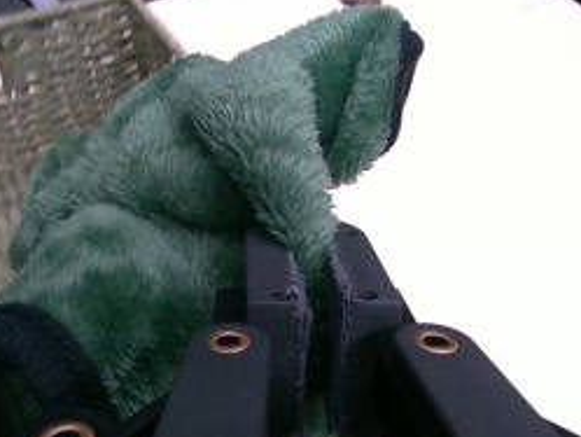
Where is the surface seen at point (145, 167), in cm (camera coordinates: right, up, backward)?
(-3.3, 1.2, -11.2)

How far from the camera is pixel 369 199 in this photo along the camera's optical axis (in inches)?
15.74

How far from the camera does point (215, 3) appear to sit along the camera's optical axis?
19.74 inches

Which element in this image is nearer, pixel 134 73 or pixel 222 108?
pixel 222 108

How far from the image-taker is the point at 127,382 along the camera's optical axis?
0.313 feet

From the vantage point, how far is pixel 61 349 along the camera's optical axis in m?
0.086

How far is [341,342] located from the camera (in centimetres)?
8.2

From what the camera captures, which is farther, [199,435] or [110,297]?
[110,297]

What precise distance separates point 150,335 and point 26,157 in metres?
0.303

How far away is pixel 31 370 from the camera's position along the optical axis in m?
0.083

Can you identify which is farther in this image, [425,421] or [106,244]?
[106,244]

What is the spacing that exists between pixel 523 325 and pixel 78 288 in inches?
13.58

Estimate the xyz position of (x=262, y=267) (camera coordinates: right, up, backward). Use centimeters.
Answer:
(-0.5, -0.9, -8.8)

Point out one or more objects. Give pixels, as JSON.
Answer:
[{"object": "dark hem", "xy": [3, 347]}]

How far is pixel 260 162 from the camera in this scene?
0.096 metres

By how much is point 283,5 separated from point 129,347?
48.7 centimetres

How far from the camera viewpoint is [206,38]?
0.470 meters
